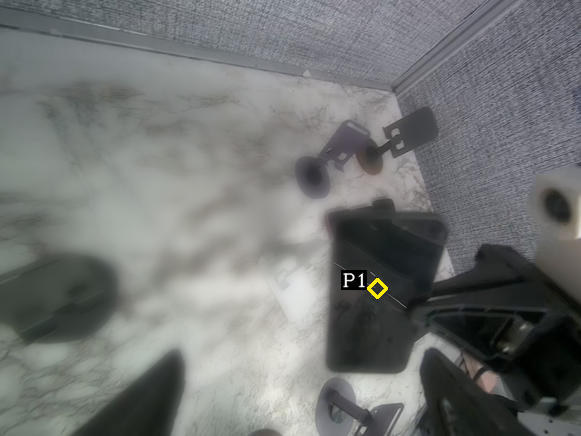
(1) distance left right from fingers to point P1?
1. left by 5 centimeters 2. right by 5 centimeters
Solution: 2. right by 5 centimeters
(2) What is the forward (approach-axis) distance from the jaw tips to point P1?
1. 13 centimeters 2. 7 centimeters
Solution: 2. 7 centimeters
